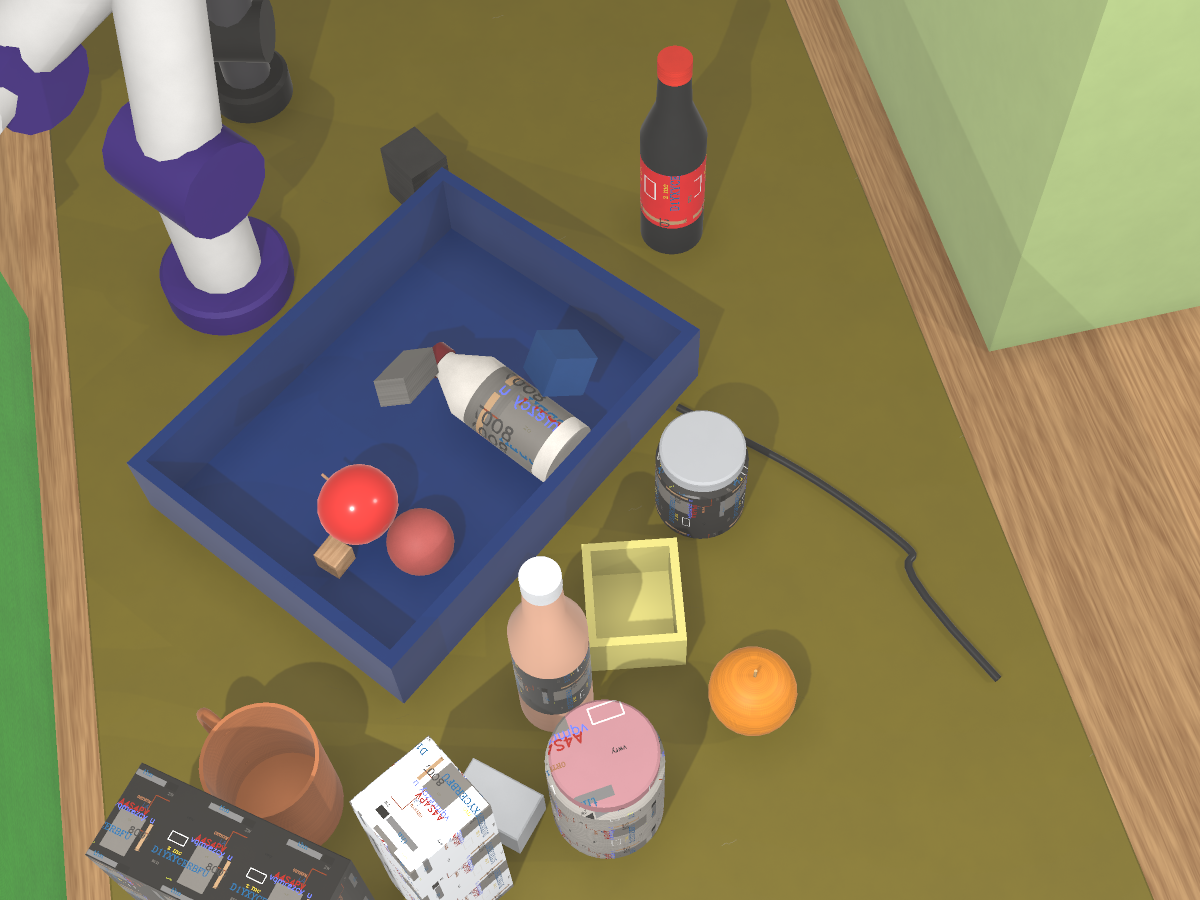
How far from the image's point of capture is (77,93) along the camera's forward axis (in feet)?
4.328

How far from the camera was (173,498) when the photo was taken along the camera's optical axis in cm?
130.8

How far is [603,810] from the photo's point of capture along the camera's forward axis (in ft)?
3.683

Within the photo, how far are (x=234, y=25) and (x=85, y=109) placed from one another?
0.216m

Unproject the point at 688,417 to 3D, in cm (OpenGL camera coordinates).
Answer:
(7.3, 2.7, -130.7)

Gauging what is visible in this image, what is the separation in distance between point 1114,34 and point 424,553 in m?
1.007

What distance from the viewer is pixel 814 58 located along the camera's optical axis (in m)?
2.597

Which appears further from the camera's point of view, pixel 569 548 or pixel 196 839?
pixel 569 548

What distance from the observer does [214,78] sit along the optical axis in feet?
4.209

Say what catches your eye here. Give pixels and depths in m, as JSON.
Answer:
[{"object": "cube", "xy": [560, 362], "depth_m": 1.337}, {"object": "jar", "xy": [606, 778], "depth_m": 1.126}]

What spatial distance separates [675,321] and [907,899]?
51.6cm

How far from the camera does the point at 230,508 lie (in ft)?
4.539

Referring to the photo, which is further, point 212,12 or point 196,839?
point 212,12

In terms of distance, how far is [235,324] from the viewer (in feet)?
4.794

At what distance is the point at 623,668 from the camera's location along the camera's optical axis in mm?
1301

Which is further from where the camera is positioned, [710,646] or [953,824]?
[710,646]

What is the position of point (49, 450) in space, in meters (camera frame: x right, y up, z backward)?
(-0.787, -0.001, -2.263)

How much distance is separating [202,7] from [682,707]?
2.191 ft
